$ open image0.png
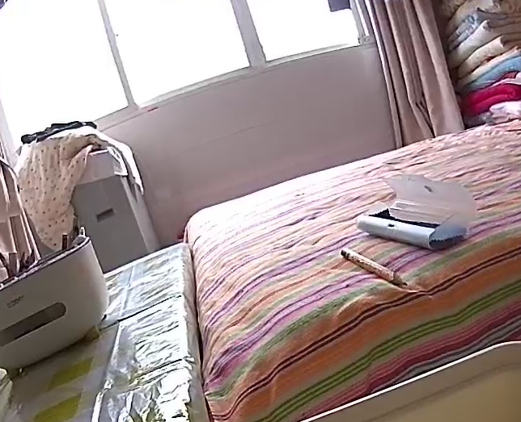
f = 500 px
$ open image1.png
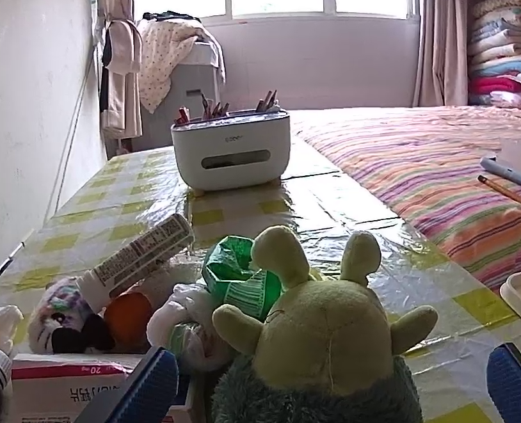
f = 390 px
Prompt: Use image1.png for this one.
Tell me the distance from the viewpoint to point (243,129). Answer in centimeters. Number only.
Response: 62.7

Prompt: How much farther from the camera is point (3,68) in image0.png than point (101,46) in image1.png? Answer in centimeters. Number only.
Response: 103.0

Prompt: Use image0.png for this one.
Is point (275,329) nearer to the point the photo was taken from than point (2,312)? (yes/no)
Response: Yes

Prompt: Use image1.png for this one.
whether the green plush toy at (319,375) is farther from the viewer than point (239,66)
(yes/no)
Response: No

